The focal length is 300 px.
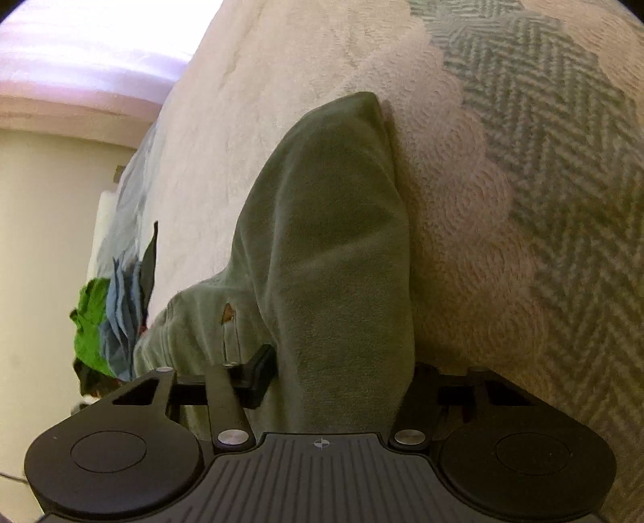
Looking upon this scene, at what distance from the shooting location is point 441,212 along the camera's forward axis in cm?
10.8

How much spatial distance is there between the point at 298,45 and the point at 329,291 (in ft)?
0.795

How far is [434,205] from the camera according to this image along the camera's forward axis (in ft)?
0.366

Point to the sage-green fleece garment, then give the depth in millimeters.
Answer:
(334,249), 106 millimeters

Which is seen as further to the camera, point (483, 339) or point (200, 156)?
point (200, 156)

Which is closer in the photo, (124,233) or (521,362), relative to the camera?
(521,362)

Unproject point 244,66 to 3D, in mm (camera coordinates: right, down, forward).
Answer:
(-88, -266, 306)

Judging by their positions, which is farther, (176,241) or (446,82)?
(176,241)

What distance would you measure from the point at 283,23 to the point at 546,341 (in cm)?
37.2

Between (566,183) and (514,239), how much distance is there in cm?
2.7

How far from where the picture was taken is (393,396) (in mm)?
86

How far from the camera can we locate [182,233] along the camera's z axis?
0.389m

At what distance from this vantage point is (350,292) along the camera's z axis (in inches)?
3.94

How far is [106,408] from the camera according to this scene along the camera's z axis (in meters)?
0.058

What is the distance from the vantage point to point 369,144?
0.361ft

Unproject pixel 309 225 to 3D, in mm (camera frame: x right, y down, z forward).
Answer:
(-2, -19, 111)

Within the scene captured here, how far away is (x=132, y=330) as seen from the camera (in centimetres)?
53.2

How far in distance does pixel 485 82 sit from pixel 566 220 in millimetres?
63
